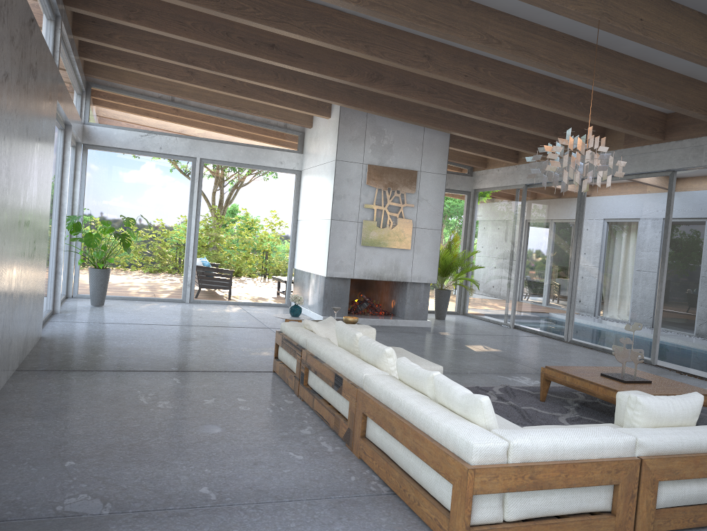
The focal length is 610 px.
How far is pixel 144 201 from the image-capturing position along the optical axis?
11030mm

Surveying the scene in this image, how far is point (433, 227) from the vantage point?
35.0 feet

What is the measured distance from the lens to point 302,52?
7.87 meters

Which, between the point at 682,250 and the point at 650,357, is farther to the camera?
the point at 682,250

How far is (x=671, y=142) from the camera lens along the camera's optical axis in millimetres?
8409

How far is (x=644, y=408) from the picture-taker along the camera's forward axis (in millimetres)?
3286

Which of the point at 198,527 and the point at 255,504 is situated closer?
the point at 198,527

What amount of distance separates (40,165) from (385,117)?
535cm

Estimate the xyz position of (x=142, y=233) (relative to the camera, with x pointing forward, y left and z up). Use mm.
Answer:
(11051, 3807, 579)

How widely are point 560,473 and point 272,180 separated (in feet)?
31.7

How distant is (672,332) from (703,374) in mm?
5350

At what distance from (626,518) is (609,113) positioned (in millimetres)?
6430

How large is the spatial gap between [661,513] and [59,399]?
407cm

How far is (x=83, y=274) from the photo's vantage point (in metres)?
10.8

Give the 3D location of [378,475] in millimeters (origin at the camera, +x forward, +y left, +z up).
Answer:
(3580, -143, -1225)

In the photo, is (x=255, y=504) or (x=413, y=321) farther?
(x=413, y=321)

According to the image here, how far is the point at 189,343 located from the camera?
7.33 metres

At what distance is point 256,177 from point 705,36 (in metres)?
7.96

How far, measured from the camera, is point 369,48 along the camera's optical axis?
22.8 ft

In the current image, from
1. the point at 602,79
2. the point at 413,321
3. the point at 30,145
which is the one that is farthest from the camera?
the point at 413,321

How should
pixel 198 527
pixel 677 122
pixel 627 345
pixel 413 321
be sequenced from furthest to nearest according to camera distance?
pixel 413 321
pixel 627 345
pixel 677 122
pixel 198 527

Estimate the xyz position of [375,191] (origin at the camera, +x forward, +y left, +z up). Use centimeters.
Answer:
(1025, -36, 124)

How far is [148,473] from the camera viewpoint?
3366mm
